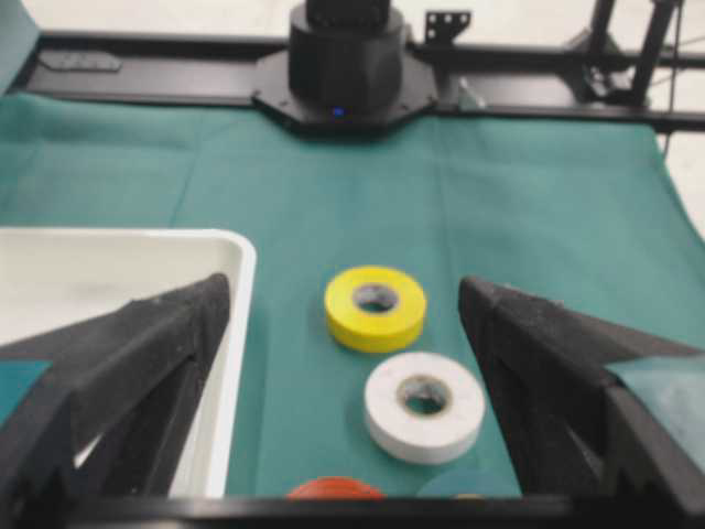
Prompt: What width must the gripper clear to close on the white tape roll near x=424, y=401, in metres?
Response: Approximately 0.075 metres.

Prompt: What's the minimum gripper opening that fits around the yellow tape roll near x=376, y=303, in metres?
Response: 0.072 metres

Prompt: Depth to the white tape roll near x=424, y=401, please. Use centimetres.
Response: 46.7 centimetres from the camera.

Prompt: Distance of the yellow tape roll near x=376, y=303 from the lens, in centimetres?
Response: Close to 54.1 centimetres.

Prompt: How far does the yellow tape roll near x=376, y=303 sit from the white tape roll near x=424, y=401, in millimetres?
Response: Estimated: 100 millimetres.

